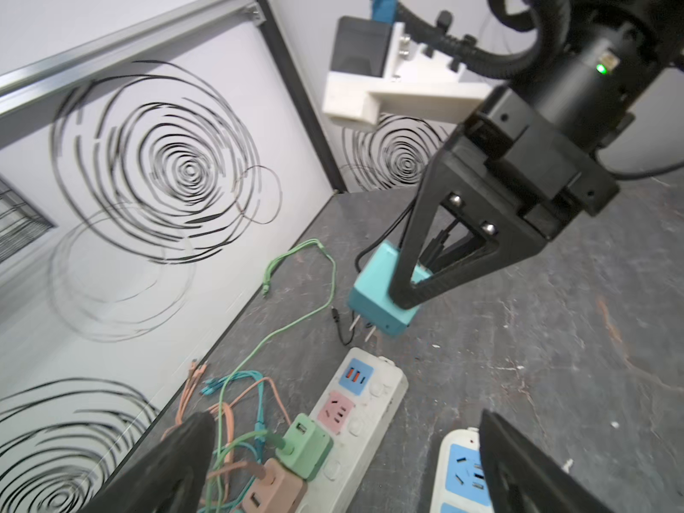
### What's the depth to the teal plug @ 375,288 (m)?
0.173 m.

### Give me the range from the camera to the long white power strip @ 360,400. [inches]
12.3 in.

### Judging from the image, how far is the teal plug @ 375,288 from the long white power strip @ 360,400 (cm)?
19.0 cm.

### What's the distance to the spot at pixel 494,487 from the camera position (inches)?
3.2 in.

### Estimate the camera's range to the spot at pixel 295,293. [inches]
21.4 in.

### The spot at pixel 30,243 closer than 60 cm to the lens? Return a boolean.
True

